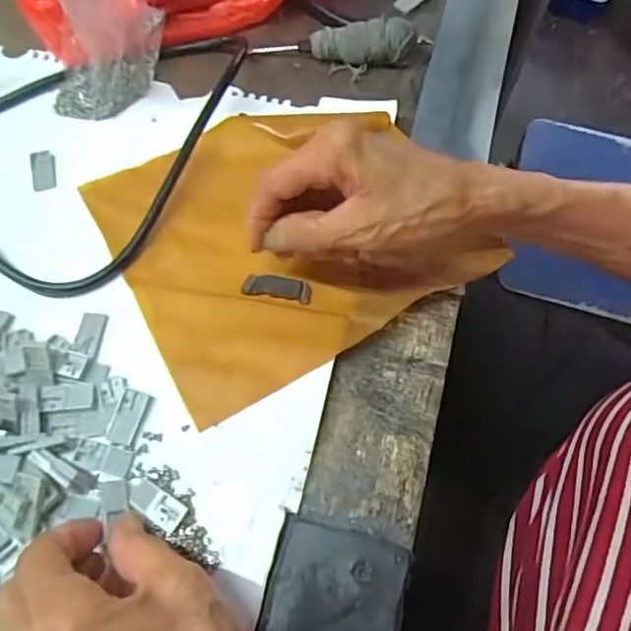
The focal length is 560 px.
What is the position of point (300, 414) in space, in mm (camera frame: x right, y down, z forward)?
(-8, 50, 283)

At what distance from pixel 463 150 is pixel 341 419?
19.8 centimetres

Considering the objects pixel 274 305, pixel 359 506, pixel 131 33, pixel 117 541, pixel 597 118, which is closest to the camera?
pixel 117 541

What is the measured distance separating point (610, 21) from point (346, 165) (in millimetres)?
1602

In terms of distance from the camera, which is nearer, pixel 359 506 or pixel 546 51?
pixel 359 506

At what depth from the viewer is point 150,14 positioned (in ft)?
1.29

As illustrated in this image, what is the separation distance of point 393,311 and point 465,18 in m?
0.27

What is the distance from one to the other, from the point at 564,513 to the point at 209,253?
0.24m

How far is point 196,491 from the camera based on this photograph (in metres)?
0.27

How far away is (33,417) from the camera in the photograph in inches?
10.90

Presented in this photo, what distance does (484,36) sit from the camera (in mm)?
414

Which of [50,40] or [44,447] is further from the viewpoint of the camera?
[50,40]

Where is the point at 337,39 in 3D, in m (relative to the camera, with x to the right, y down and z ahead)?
(0.016, -0.195, 0.393)

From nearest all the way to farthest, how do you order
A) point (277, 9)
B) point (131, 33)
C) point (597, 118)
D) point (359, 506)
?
point (359, 506)
point (131, 33)
point (277, 9)
point (597, 118)

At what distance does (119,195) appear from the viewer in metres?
0.34

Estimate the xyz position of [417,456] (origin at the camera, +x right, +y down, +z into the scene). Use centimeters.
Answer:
(5.1, 7.1, 28.0)

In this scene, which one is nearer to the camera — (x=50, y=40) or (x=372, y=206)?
(x=372, y=206)

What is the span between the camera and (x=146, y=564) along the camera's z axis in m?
0.22

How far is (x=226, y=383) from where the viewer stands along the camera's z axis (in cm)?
28.9

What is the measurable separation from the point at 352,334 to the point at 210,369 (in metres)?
0.08

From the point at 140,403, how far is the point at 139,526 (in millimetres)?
62

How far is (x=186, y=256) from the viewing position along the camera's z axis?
1.087 feet

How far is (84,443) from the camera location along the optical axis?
10.93 inches
